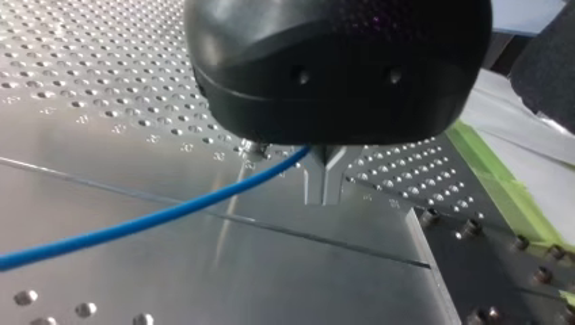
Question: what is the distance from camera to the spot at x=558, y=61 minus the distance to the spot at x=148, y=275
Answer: ~23.9 in

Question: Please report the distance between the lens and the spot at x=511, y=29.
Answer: ~33.2 in

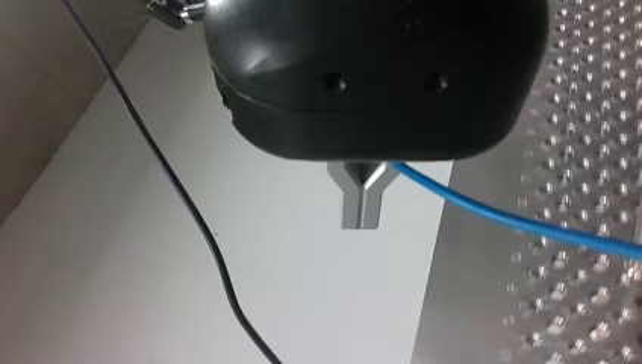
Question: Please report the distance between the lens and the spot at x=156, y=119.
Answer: ~77.6 in

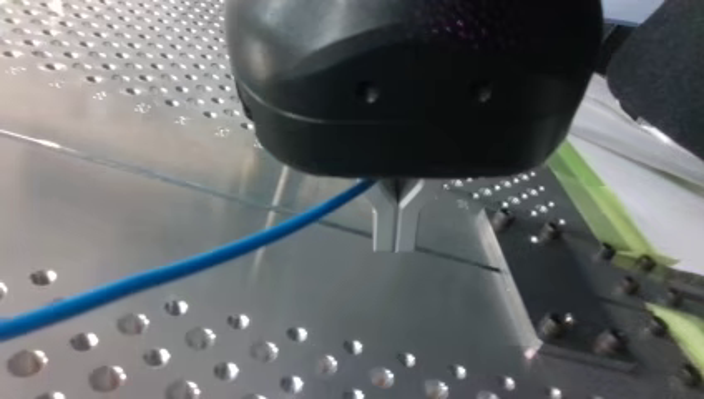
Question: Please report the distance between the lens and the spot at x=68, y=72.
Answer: ~10.1 in

